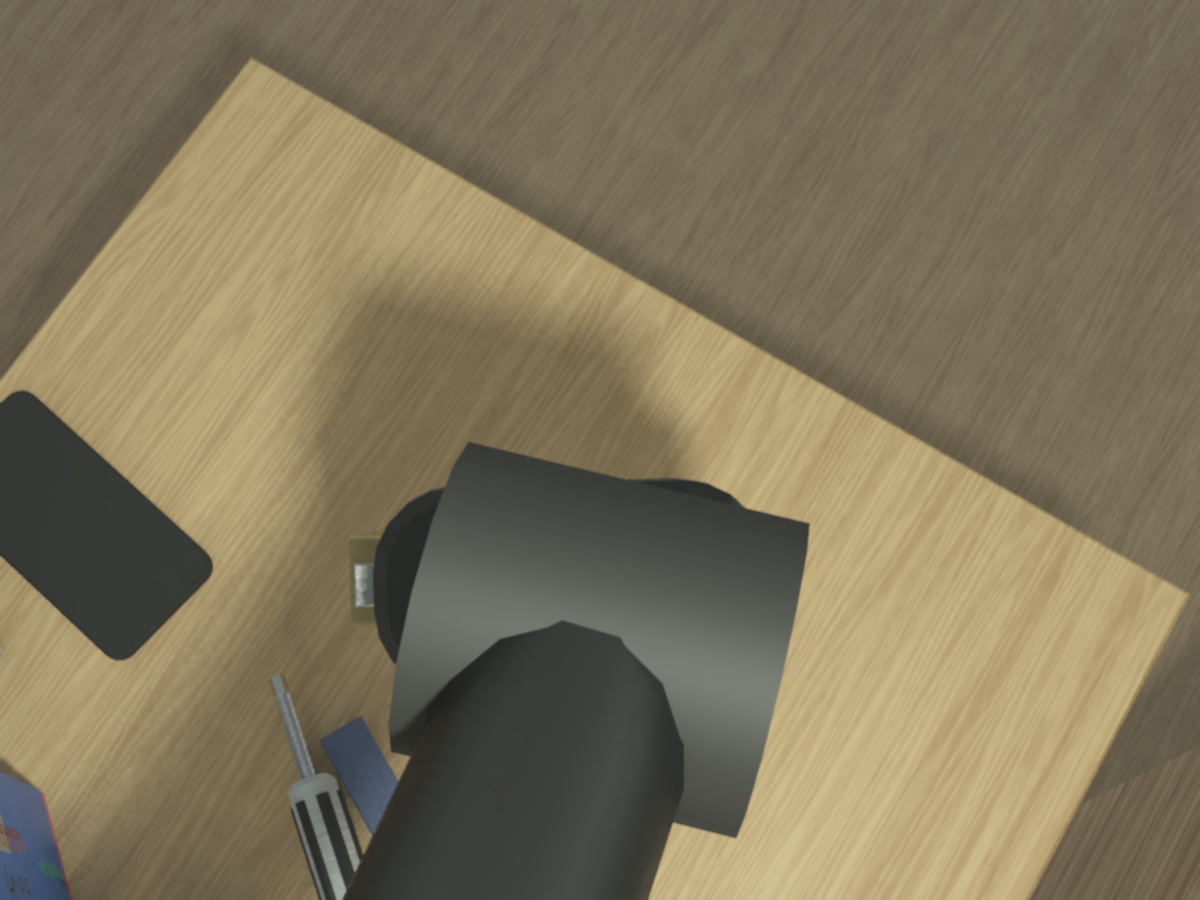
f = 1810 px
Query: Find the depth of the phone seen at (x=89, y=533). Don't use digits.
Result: Nine hundred thirty millimetres.
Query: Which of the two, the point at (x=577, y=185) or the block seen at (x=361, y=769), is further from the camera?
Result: The point at (x=577, y=185).
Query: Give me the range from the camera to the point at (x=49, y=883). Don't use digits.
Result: Eight hundred forty-seven millimetres.
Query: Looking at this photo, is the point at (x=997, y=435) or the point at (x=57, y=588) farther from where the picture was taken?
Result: The point at (x=997, y=435).
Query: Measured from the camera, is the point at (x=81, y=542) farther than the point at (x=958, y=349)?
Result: No.
